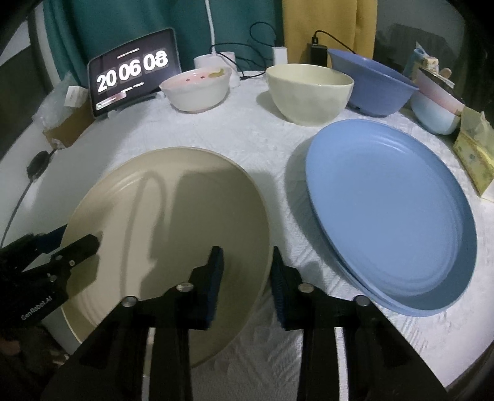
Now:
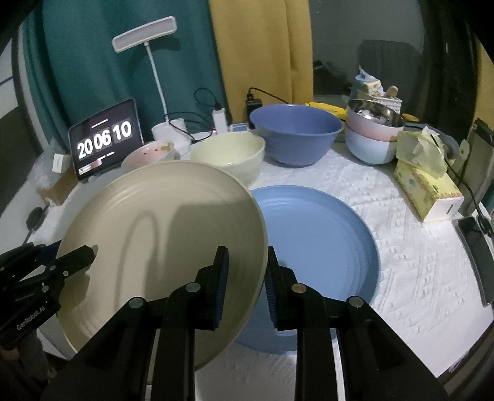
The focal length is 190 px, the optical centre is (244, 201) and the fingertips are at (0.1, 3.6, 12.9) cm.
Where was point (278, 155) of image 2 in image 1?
[356, 96]
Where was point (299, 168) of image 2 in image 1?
[372, 117]
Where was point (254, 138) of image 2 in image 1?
[333, 73]
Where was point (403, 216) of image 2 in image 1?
[465, 187]
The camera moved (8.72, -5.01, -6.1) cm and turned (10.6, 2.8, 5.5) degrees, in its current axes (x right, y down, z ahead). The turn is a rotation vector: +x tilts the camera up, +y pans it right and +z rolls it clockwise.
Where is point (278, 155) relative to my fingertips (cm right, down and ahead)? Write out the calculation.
Match in image 1: (356, 96)
Lens distortion: too large to triangulate
Depth ≈ 30.8 cm
Right of the camera ≈ 5.6 cm
Down from the camera ≈ -7.7 cm
From the fingertips = (right, down, depth) − fingertips = (5.6, -7.7, 30.8) − (0.1, 3.6, 12.9) = (5.5, -11.3, 17.9) cm
Between the fingers? no
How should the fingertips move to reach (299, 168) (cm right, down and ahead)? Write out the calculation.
Match in image 1: (372, 117)
Lens distortion: too large to triangulate
Depth ≈ 33.2 cm
Right of the camera ≈ 10.0 cm
Down from the camera ≈ -6.0 cm
From the fingertips = (right, down, depth) − fingertips = (10.0, -6.0, 33.2) − (0.1, 3.6, 12.9) = (9.9, -9.6, 20.3) cm
Between the fingers? no
